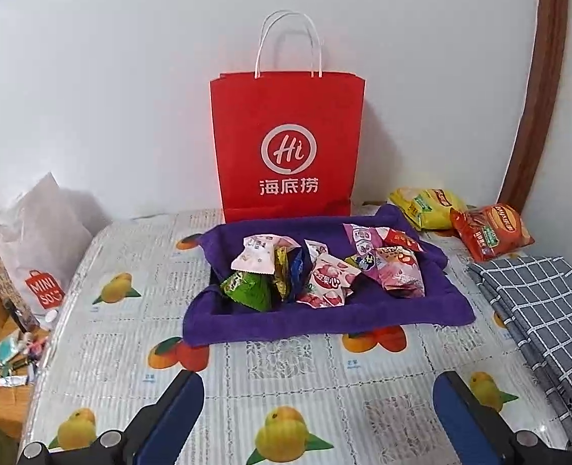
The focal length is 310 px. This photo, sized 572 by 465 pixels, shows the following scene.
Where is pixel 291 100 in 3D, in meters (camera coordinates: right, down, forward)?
(0.004, -0.196, 0.433)

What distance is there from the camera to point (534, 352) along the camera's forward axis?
0.30m

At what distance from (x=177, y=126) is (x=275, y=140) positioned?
21.7 centimetres

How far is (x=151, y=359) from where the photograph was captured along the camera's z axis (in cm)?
34.0

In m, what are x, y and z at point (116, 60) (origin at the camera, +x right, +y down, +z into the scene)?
(-0.320, -0.337, 0.456)

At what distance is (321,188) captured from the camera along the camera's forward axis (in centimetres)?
52.0

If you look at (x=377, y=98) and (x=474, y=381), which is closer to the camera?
(x=474, y=381)

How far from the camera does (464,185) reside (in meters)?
0.68

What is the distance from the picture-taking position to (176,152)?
0.58m

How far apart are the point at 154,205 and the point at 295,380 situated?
48.1cm

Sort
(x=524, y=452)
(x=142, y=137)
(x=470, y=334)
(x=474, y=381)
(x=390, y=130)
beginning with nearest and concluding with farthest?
1. (x=524, y=452)
2. (x=474, y=381)
3. (x=470, y=334)
4. (x=142, y=137)
5. (x=390, y=130)

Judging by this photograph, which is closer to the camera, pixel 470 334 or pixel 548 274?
pixel 470 334

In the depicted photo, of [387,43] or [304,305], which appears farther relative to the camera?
[387,43]

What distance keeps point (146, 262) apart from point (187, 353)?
21.4 centimetres

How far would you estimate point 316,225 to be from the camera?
20.82 inches

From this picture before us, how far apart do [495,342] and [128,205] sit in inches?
28.47

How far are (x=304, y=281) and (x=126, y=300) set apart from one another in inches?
10.70

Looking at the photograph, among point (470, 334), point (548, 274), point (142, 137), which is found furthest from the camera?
point (142, 137)

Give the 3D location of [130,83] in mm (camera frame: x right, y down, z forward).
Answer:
(-294, -291, 488)

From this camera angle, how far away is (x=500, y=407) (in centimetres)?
25.9

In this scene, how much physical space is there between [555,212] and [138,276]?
892mm

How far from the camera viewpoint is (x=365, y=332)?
0.36m

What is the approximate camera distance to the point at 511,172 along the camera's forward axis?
650 millimetres
